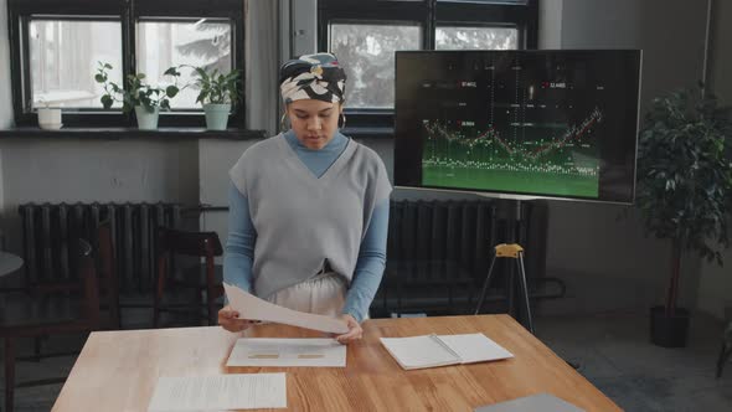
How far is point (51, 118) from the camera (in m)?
4.03
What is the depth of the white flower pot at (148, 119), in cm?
410.5
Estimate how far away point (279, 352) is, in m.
1.69
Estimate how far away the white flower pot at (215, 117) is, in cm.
411.3
